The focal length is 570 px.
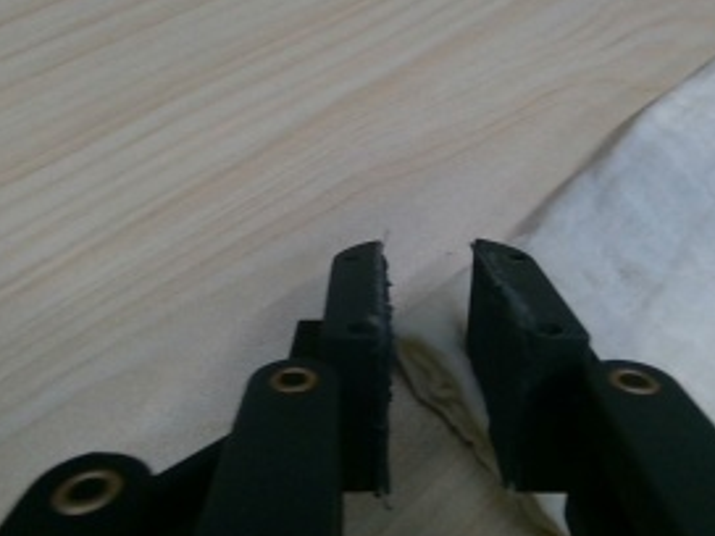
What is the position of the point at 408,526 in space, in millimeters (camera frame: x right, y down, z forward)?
(9, 45, 100)

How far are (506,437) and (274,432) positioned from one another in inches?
1.32

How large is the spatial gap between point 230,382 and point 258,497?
0.198 ft

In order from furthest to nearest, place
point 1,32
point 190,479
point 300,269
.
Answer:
1. point 1,32
2. point 300,269
3. point 190,479

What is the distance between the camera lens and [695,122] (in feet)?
0.461

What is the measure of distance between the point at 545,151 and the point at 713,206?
0.133ft

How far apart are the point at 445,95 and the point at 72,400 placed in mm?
110

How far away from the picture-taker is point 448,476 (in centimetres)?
10.4

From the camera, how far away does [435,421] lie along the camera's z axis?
106 millimetres

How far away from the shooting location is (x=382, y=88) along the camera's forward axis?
14.7 centimetres

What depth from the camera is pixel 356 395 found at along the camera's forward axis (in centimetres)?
7.6

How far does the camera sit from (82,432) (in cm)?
10.9

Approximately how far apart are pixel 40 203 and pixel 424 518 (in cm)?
10.8

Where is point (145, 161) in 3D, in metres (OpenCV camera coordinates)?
(-0.050, -0.026, 0.138)

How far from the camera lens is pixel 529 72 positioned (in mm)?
149

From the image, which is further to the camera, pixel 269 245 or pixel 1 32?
pixel 1 32

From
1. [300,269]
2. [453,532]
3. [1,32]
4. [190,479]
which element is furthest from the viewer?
[1,32]

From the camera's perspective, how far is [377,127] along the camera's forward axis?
0.141 meters

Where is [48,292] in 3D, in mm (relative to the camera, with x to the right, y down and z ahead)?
(-65, 5, 122)

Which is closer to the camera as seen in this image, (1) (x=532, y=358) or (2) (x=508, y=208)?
(1) (x=532, y=358)

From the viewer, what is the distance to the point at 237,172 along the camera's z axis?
0.136m

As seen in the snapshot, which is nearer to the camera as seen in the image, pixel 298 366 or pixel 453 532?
pixel 298 366

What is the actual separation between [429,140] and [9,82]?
0.110 metres
